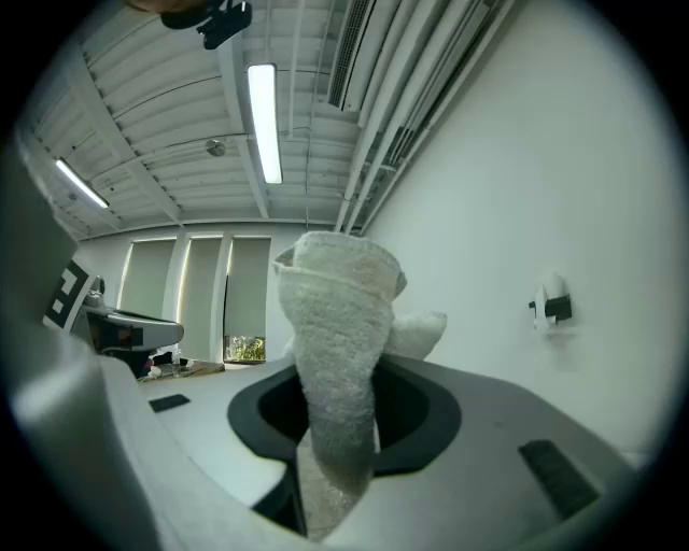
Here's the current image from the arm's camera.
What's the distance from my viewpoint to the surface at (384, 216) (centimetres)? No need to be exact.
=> Depth: 212 cm.
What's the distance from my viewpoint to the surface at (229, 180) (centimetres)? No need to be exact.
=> Depth: 190 cm.
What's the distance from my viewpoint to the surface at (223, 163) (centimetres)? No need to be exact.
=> Depth: 160 cm.
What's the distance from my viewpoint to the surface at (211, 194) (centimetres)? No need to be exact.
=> Depth: 206 cm.
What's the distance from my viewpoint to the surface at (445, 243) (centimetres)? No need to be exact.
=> Depth: 112 cm.
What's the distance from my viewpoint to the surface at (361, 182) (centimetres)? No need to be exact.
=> Depth: 208 cm.
